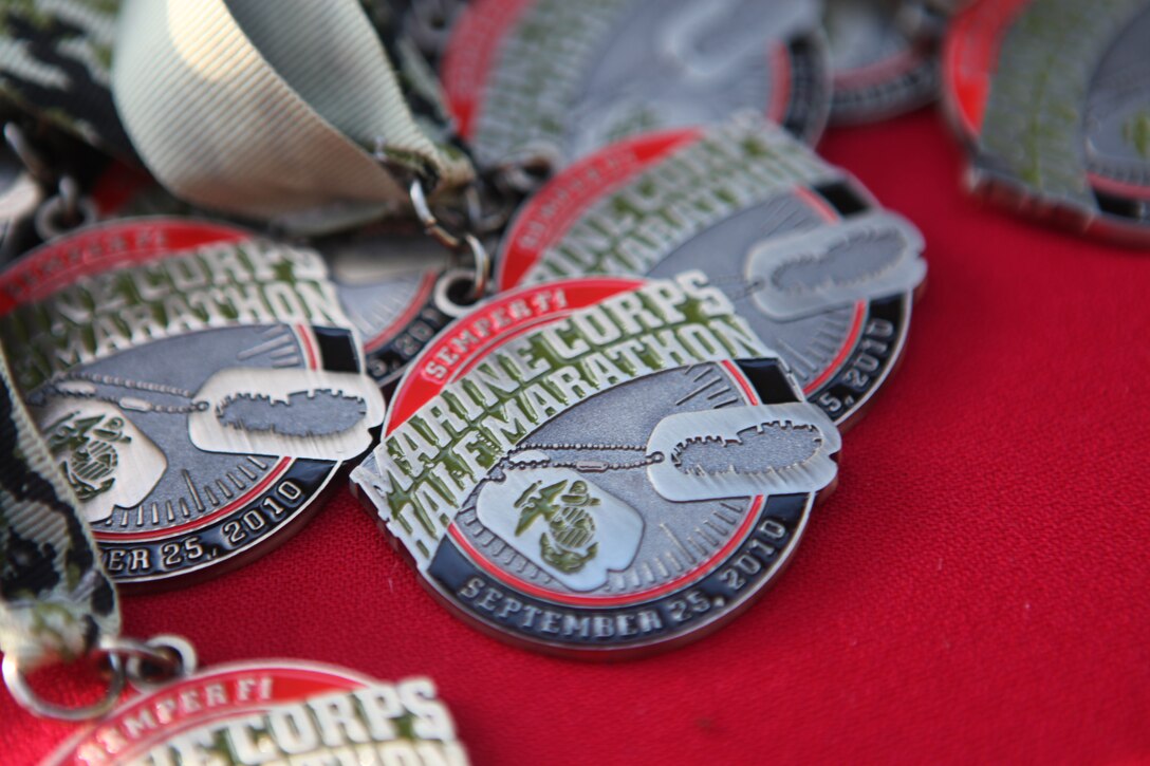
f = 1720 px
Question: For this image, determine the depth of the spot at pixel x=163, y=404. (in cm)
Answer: I'd estimate 25.9 cm.

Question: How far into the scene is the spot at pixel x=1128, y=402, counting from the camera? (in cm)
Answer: Close to 26.4 cm.

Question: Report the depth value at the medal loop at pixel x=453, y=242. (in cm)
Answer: Approximately 27.5 cm.

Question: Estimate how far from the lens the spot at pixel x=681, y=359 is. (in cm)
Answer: Roughly 25.9 cm.

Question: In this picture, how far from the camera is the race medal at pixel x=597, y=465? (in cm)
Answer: Close to 25.0 cm.

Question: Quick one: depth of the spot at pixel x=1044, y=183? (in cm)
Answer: Its depth is about 28.6 cm.

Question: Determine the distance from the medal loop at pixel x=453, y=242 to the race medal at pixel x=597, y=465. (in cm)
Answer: 4.8 cm or so.

